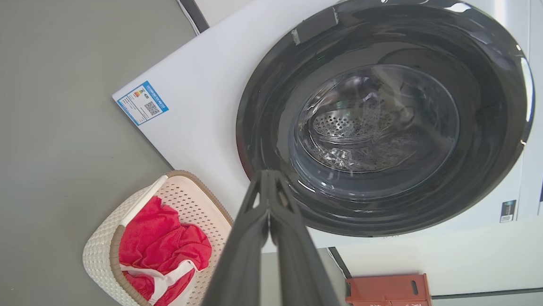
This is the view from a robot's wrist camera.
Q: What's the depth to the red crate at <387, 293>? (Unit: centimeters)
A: around 130.0 cm
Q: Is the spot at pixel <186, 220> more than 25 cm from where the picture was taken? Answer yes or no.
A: yes
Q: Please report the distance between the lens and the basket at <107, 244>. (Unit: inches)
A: around 13.1 in
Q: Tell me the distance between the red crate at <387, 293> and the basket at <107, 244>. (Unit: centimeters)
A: around 147.7 cm
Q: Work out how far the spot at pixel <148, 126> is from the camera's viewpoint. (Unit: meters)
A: around 0.496 m
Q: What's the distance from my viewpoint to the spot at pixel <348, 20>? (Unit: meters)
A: around 0.288 m
